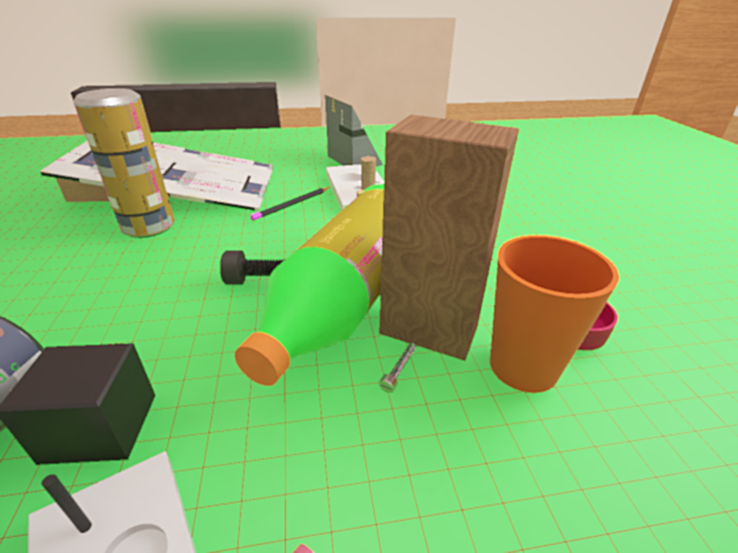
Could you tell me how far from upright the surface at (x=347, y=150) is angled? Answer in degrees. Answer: 0
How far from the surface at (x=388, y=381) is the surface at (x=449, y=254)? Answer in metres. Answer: 0.09
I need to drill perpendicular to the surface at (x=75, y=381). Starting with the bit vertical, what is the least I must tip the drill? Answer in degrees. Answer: 0
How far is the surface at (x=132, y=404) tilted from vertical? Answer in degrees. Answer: 0
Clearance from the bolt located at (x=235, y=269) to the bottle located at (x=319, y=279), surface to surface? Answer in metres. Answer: 0.02
